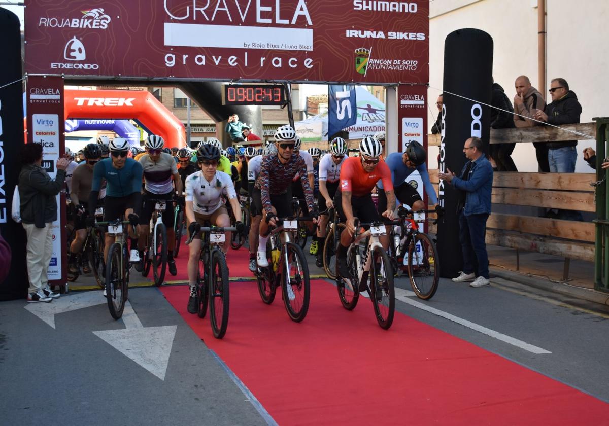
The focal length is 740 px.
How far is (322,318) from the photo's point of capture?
8320 millimetres

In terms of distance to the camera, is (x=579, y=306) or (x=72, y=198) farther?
(x=72, y=198)

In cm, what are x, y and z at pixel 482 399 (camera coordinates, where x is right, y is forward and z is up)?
(129, 539, -135)

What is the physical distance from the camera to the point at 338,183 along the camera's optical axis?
12.6 meters

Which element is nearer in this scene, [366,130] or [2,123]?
[2,123]

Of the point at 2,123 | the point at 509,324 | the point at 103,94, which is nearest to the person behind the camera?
the point at 509,324

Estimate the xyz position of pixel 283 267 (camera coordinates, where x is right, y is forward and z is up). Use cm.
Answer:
(-22, 812, -59)

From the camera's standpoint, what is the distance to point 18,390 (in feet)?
18.6

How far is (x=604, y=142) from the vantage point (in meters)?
8.56

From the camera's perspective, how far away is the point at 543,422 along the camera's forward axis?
4.91 m

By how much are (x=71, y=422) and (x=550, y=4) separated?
48.4ft

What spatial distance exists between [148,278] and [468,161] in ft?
16.6

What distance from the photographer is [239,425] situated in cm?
484

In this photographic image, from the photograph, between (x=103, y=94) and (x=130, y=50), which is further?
(x=103, y=94)

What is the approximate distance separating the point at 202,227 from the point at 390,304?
6.67 feet

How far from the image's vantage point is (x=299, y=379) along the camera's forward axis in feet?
19.5

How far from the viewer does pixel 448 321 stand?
8.09 m

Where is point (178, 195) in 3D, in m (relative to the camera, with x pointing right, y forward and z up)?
(-1.90, 11.27, 0.27)

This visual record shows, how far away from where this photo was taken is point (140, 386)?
5.75m

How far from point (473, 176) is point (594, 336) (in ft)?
10.8

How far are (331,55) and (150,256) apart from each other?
3.97 meters

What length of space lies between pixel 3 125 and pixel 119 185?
161 cm

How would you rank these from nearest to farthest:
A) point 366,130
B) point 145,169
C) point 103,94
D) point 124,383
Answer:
point 124,383, point 145,169, point 366,130, point 103,94
